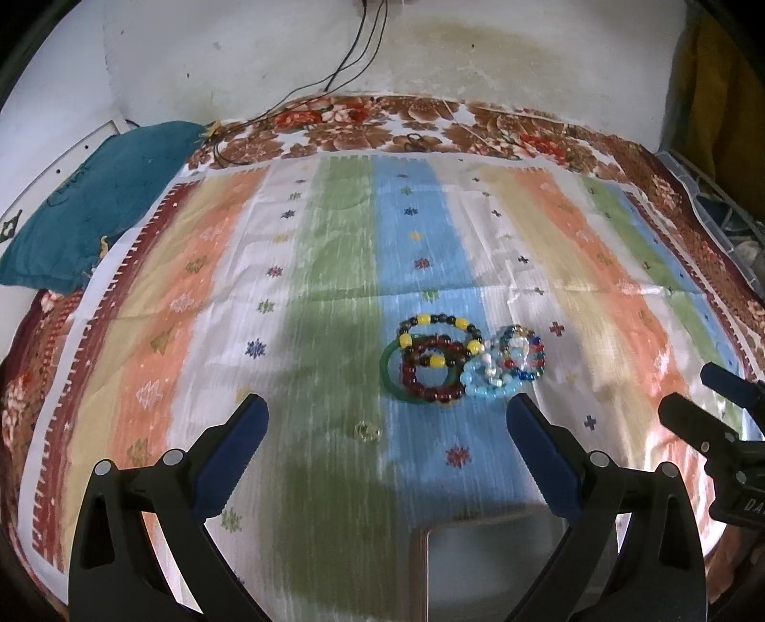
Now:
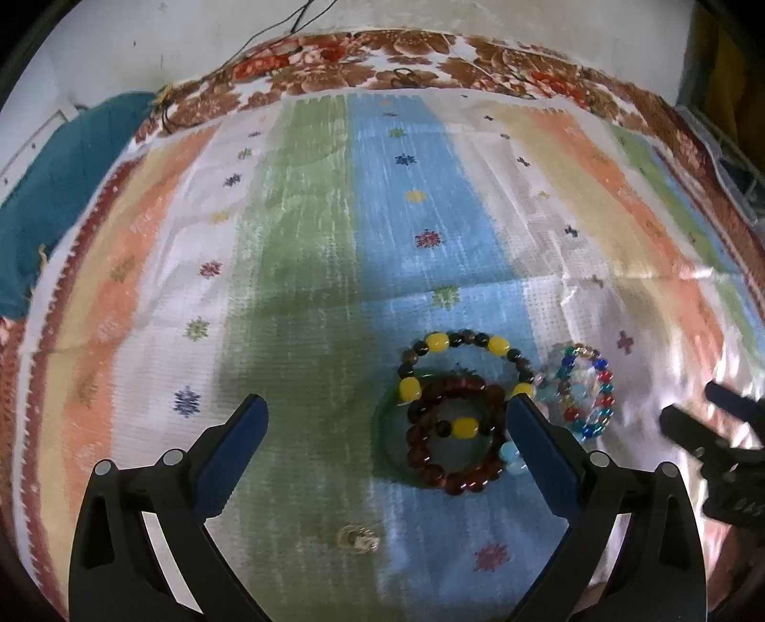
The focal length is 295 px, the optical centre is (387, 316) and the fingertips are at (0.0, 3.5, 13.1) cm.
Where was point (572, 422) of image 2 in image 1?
[509, 368]
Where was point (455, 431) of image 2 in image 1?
[431, 363]
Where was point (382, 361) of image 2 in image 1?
[388, 328]
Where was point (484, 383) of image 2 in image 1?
[450, 341]
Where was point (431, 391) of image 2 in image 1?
[418, 343]
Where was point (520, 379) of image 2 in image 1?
[473, 340]
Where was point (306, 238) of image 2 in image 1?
[343, 257]
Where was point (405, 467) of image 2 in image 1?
[399, 385]
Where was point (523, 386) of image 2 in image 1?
[474, 342]
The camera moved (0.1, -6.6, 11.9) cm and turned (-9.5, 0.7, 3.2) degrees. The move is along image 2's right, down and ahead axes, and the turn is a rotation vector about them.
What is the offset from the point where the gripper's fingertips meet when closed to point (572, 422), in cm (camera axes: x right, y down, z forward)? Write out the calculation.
In image 1: (509, 368)
Lens distortion: too large to triangulate
Depth by eye ≈ 15.0 cm
Right of the camera ≈ 11.6 cm
Down from the camera ≈ 6.7 cm
From the fingertips = (right, down, depth) - fingertips = (11.6, 6.7, 15.0) - (0.0, 3.5, 13.1) = (11.6, 3.2, 1.9) cm
Would the fingertips close on that exact spot? no
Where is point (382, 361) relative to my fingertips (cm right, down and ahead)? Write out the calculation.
In image 1: (388, 328)
Lens distortion: small
With the camera's turn undone = (388, 328) rotated by (9.5, -0.7, -3.2) degrees = (384, 279)
Shift in y = 279 - 361 = -82 px
Pixels from centre = 279 - 316 = -37 px
Depth = (focal length · move down - pixels from centre · move ahead) / shift = (295 · (-6.6) - (-37) · 11.9) / (-82) = (-1947 - (-440.3)) / (-82) = -1506.7 / (-82) = 18.4 cm
Right of the camera = (x - centre x) · depth / focal length = (382 - 387) · 18.4 / 295 = -0.3 cm
Down from the camera = (y - centre y) · depth / focal length = (361 - 316) · 18.4 / 295 = 2.8 cm
From the fingertips = (right, down, depth) - fingertips = (-0.3, 2.8, 18.4) - (0.0, 3.5, 13.1) = (-0.3, -0.7, 5.3) cm
Would the fingertips close on that exact spot? no
